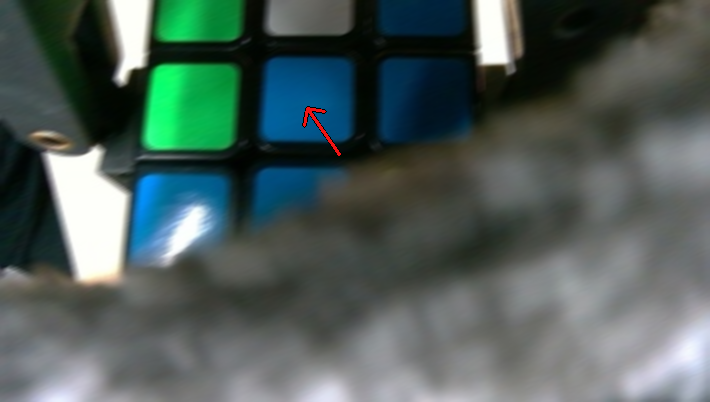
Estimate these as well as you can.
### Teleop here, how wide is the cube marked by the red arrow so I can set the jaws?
1.7 cm

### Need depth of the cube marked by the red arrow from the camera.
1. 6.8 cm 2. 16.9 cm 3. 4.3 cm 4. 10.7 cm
1

